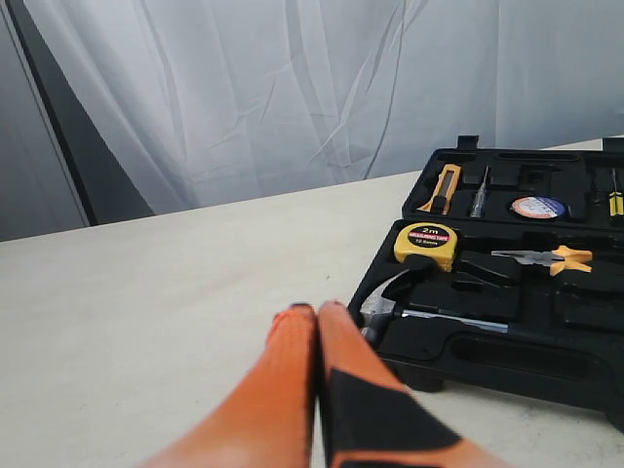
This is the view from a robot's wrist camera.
Q1. The spot at <166, 427> nearer to the lens than the spot at <55, 95>? True or false?
A1. True.

Q2. what is distance of the spot at <48, 379> to the camera
I need it in mm. Number only.
A2. 429

Q3. Verify: the spot at <191, 208> has smaller depth from the camera than the spot at <107, 50>. True or false?
A3. False.

Q4. For the spot at <203, 244> and the spot at <610, 394>, whose distance to the camera is larger?
A4. spot at <203, 244>

